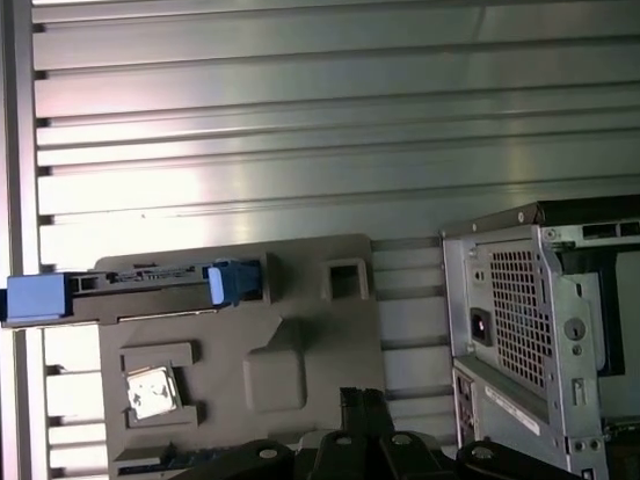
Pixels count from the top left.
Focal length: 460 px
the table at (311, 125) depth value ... 37.4 centimetres
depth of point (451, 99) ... 37.5 centimetres
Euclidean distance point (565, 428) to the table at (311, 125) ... 27.5 centimetres
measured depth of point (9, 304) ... 20.9 centimetres
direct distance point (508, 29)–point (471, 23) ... 3.2 centimetres
